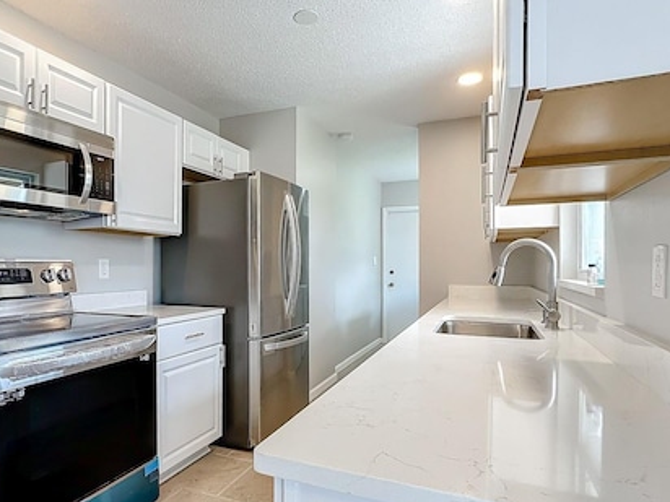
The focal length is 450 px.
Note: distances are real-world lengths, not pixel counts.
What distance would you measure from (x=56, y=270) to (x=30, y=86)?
2.83 feet

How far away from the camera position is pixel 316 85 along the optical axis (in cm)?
299

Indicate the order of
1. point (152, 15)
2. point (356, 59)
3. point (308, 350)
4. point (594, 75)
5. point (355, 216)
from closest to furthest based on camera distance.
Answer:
point (594, 75), point (152, 15), point (356, 59), point (308, 350), point (355, 216)

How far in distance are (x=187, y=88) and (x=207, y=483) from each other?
95.2 inches

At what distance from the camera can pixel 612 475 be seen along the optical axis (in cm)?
66

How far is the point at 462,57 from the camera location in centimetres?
267

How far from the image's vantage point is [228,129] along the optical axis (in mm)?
3605

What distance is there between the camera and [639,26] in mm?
550

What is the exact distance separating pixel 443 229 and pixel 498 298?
72cm

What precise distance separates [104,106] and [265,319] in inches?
58.5

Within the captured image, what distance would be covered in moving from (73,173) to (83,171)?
41 mm

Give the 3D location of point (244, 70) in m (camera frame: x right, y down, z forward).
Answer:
(-0.57, -1.11, 2.71)

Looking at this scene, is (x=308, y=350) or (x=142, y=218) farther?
(x=308, y=350)

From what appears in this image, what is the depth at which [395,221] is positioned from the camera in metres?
6.55

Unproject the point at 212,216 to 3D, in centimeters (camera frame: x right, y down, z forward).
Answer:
(-78, -21, 274)

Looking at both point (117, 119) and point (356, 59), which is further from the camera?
point (356, 59)

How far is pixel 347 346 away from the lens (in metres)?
4.68

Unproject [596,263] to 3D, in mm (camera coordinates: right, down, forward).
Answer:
(1133, 56, 2127)

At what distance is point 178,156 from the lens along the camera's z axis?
2.60 m

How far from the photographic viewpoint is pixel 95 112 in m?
2.06

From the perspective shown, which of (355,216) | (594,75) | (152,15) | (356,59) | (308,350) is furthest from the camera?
(355,216)

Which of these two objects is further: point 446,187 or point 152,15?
point 446,187

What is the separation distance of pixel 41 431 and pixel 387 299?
543 cm
